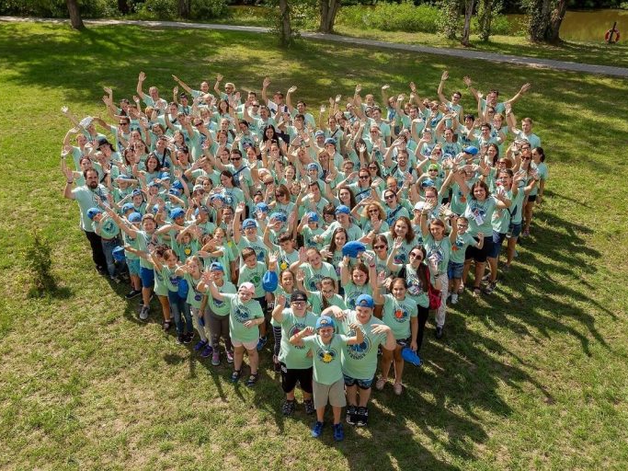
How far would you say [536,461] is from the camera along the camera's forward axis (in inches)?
233

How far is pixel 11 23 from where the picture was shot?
28.1 m

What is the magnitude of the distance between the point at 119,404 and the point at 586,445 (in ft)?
19.8

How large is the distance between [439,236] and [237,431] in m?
3.89

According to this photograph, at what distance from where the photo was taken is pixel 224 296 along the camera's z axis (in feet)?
22.0

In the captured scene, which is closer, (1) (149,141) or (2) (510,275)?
(2) (510,275)

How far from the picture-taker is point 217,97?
1917 cm

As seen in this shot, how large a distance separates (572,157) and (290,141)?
8.43m

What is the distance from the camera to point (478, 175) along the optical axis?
952cm

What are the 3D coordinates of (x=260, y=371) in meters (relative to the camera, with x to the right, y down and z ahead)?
(-0.78, 1.98, 7.32)

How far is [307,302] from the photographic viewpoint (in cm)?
614

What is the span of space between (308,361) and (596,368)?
14.2 feet

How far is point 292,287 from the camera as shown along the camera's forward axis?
21.2 feet

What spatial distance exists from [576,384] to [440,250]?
103 inches

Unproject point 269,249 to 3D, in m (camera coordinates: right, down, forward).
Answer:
(-0.66, 0.21, 7.53)

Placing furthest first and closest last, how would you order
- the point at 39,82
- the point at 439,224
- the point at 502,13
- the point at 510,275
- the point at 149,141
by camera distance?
the point at 502,13, the point at 39,82, the point at 149,141, the point at 510,275, the point at 439,224

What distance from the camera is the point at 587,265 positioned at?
968 cm

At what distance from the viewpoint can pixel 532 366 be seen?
7321 millimetres

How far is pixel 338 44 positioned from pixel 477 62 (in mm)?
7681

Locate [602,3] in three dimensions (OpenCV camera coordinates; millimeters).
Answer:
(25316, -20356, 43821)

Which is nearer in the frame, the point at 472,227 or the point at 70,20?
the point at 472,227

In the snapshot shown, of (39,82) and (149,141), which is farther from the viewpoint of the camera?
(39,82)

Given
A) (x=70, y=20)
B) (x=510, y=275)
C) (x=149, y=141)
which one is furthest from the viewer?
(x=70, y=20)
